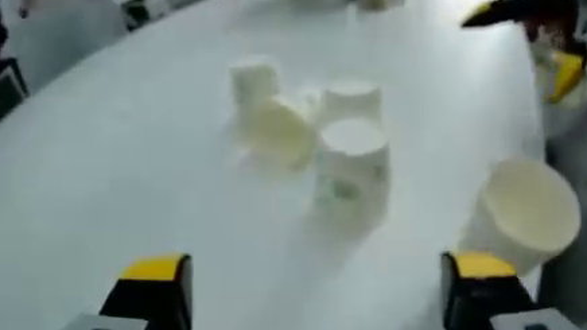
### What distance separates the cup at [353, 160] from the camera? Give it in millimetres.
I'd estimate 197 mm.

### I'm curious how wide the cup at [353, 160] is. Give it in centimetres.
Approximately 5.6 cm.

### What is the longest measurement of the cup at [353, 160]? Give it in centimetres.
Around 8.2 cm long.

